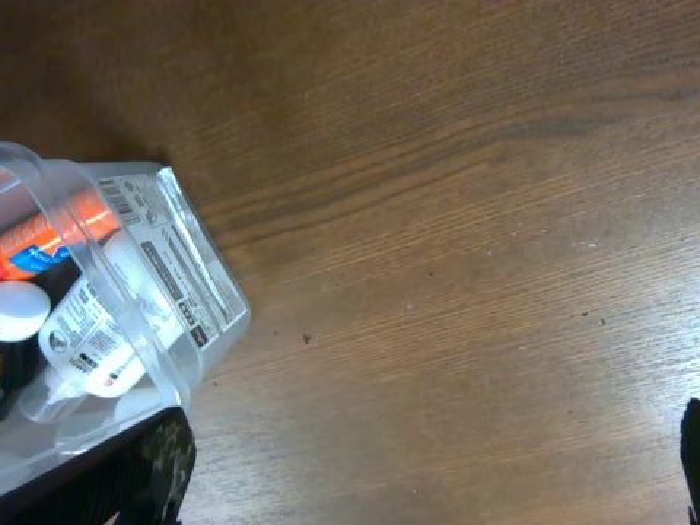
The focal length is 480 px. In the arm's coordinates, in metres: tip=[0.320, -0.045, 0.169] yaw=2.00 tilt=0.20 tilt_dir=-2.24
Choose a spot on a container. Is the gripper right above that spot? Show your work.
Container: at (213, 321)
Going straight down, the gripper lands at: (450, 243)
Offset right in the picture: about -0.120 m
Offset up in the picture: about -0.034 m
Picture right, in the arm's axes = (cos(yaw), sin(yaw)) = (cos(2.00), sin(2.00)) = (-0.416, 0.909)
Picture up, in the arm's axes = (-sin(yaw), cos(yaw)) = (-0.909, -0.416)
Move = offset right * picture right + offset up * picture up = -0.120 * (-0.416, 0.909) + (-0.034) * (-0.909, -0.416) = (0.081, -0.095) m
New position = tip + move = (0.320, -0.045) + (0.081, -0.095) = (0.401, -0.140) m
Length of the move = sqrt(0.081^2 + (-0.095)^2) = 0.125 m
Lined up (within 0.02 m)? 0.125 >= 0.02, so no
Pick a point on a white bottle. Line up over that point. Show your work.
White bottle: at (88, 350)
Going straight down, the gripper lands at: (450, 243)
Offset right in the picture: about -0.204 m
Offset up in the picture: about -0.058 m
Picture right, in the arm's axes = (cos(yaw), sin(yaw)) = (cos(2.00), sin(2.00)) = (-0.416, 0.909)
Picture up, in the arm's axes = (-sin(yaw), cos(yaw)) = (-0.909, -0.416)
Move = offset right * picture right + offset up * picture up = -0.204 * (-0.416, 0.909) + (-0.058) * (-0.909, -0.416) = (0.138, -0.161) m
New position = tip + move = (0.320, -0.045) + (0.138, -0.161) = (0.458, -0.206) m
Length of the move = sqrt(0.138^2 + (-0.161)^2) = 0.212 m
Lined up before the move (within 0.02 m)? 0.212 >= 0.02, so no
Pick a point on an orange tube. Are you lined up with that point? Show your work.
Orange tube: at (25, 250)
Going straight down, the gripper lands at: (450, 243)
Offset right in the picture: about -0.233 m
Offset up in the picture: about -0.001 m
Picture right, in the arm's axes = (cos(yaw), sin(yaw)) = (cos(2.00), sin(2.00)) = (-0.416, 0.909)
Picture up, in the arm's axes = (-sin(yaw), cos(yaw)) = (-0.909, -0.416)
Move = offset right * picture right + offset up * picture up = -0.233 * (-0.416, 0.909) + (-0.001) * (-0.909, -0.416) = (0.098, -0.211) m
New position = tip + move = (0.320, -0.045) + (0.098, -0.211) = (0.418, -0.256) m
Length of the move = sqrt(0.098^2 + (-0.211)^2) = 0.233 m
Lined up (within 0.02 m)? 0.233 >= 0.02, so no
